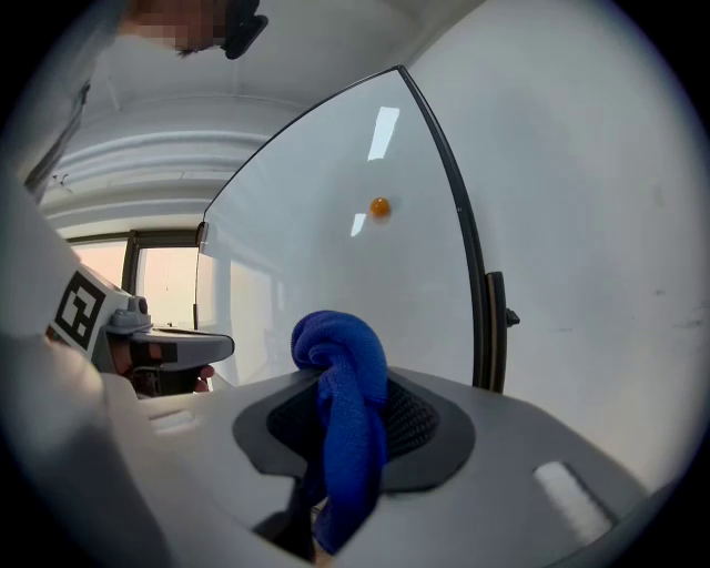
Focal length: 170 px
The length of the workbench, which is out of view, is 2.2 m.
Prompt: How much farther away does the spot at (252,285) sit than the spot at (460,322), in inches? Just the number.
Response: 9.6

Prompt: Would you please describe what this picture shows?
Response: A fisheye view from a gripper shows a blue cloth in front of a glossy white board with a dark frame and a small orange round thing on it, with a person partly visible at the left, another gripper-like device and windows in the background.

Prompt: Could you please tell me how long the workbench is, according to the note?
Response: The workbench is 2.2 m long.

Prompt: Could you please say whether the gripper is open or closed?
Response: The gripper appears to be closed on a blue cloth.

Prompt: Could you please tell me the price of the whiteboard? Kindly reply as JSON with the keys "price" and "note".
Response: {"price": null, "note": "The price can't be told from the photo."}

